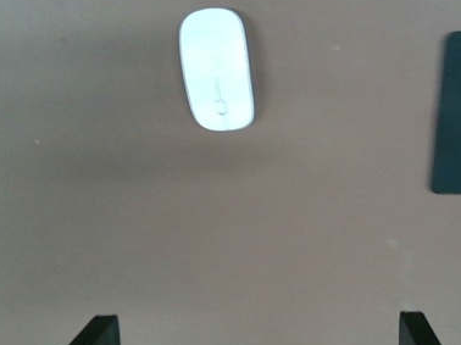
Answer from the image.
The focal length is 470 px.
### Before grasping the mouse at <212, 39>, does the gripper need to go left? Return a boolean.
true

### Does the TCP fall short of the mouse at <212, 39> after 11 centimetres along its heading? Return a boolean.
true

### Looking through the gripper camera, what's the vertical distance between the gripper's aim line and the mouse at <212, 39>? A rough figure will do.
up by 13 centimetres

